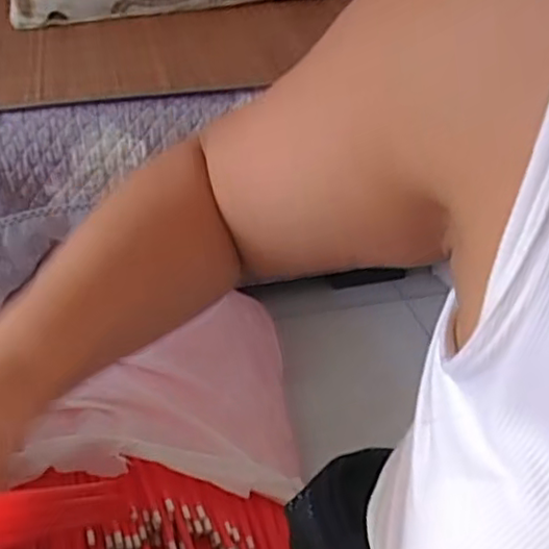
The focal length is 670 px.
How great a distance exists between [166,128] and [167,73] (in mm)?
318

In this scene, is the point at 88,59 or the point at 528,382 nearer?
the point at 528,382

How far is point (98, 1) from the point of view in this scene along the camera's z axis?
123.5 centimetres

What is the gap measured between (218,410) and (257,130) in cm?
59.7

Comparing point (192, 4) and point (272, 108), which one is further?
point (192, 4)

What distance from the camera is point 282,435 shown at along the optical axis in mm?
950

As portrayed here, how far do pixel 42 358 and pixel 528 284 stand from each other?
20.0cm

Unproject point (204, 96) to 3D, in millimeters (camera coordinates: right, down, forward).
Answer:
(-105, -258, 991)

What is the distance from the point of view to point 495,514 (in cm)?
24.5

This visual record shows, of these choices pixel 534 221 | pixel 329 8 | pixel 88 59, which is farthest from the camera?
pixel 329 8

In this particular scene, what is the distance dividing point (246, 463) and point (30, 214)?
19.36 inches

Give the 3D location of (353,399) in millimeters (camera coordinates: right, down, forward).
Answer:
(117, 192, 1030)

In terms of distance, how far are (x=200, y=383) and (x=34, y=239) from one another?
36.0 centimetres

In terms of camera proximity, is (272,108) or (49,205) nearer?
(272,108)

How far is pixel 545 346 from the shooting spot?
0.223 metres

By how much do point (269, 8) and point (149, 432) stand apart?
914 mm

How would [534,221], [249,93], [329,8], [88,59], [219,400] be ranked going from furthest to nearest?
[329,8]
[88,59]
[249,93]
[219,400]
[534,221]

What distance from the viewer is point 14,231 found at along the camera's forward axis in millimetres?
976

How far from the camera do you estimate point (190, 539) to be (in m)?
0.717

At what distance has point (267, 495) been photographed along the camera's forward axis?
80.0 centimetres

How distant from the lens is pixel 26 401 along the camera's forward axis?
27.5 centimetres

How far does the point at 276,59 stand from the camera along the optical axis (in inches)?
53.10

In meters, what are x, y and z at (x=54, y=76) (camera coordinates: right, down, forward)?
(-0.383, -0.343, 1.147)
